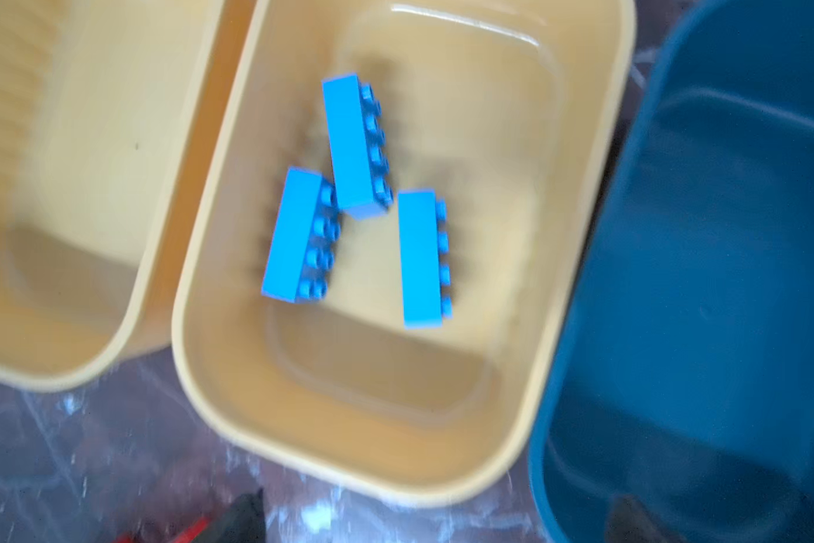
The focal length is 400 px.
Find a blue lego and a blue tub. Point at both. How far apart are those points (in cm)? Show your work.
Blue lego: pixel (307, 230), depth ~ 20.3 cm
Blue tub: pixel (778, 383), depth ~ 20.8 cm
Gap across the image ~ 25.8 cm
Depth gap = 20.8 - 20.3 = 0.5 cm
Distance = sqrt(gap across the image**2 + depth gap**2) = sqrt(25.8**2 + 0.5**2) = 25.8 cm
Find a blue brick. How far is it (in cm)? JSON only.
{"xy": [423, 242], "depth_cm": 19.6}
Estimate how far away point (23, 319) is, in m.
0.231
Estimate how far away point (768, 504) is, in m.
0.207
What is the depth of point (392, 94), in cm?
23.1
